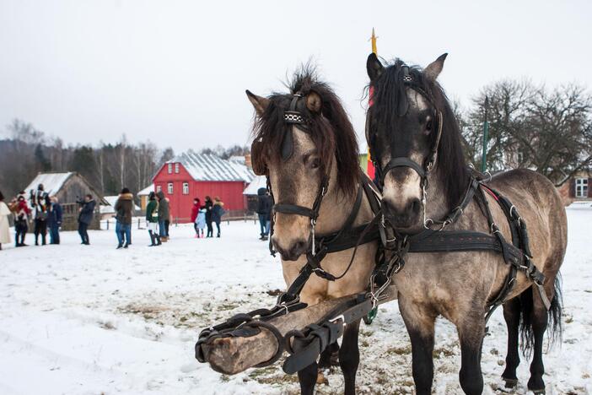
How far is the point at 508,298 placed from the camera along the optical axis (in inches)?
121

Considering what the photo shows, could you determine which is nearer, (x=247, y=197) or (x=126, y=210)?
(x=126, y=210)

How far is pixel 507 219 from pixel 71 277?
8.28 m

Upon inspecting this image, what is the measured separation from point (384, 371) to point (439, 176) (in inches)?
90.0

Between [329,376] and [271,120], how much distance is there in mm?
2670

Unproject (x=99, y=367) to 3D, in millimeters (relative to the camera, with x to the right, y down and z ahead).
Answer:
(-1902, 1648, 3934)

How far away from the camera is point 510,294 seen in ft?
10.1

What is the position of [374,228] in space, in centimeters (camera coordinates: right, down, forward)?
(59, 23, 304)

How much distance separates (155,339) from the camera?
4.90m

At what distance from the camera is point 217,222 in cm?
1720

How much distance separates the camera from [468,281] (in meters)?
2.45

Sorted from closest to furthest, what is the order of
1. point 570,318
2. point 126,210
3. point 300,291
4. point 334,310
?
point 334,310 < point 300,291 < point 570,318 < point 126,210

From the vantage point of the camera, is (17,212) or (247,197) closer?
(17,212)

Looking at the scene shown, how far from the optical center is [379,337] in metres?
4.88

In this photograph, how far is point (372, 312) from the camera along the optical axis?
14.6ft

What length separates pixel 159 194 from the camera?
49.8 feet

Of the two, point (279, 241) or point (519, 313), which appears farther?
point (519, 313)

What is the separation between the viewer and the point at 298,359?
1.78 meters

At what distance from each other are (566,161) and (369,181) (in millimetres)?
30512

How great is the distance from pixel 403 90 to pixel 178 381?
3.20m

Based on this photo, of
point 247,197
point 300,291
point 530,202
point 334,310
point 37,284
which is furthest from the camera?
point 247,197

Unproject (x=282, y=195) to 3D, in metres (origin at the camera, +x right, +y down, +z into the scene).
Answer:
(-0.08, -0.01, 2.35)

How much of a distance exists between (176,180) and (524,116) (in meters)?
32.7
